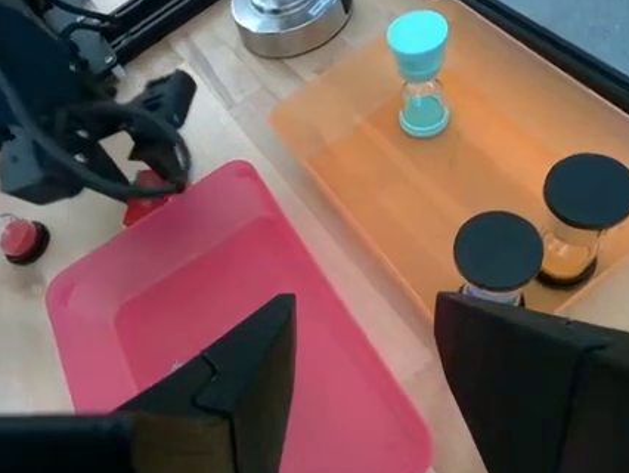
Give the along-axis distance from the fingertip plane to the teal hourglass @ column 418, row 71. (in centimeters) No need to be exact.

Approx. 28 cm.

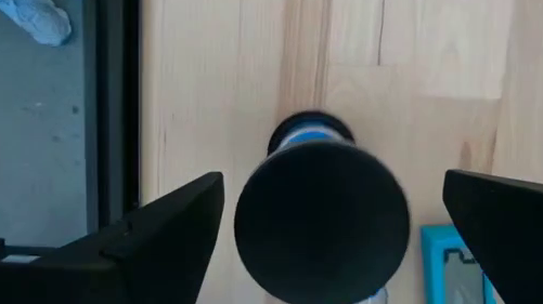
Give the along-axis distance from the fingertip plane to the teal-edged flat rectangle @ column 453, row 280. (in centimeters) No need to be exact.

Approx. 5 cm.

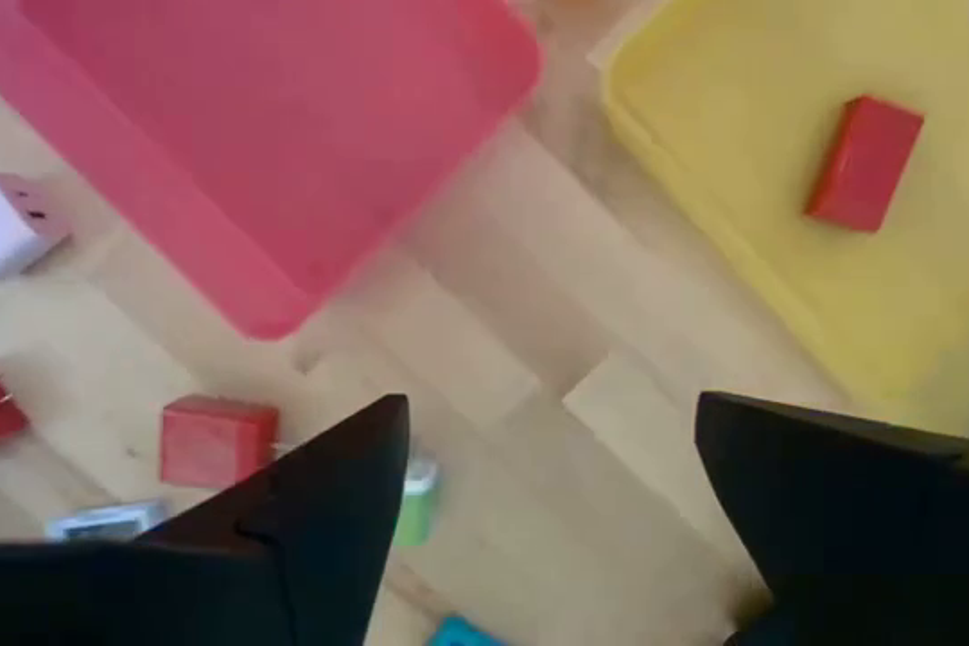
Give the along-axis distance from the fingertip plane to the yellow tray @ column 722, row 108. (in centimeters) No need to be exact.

Approx. 23 cm.

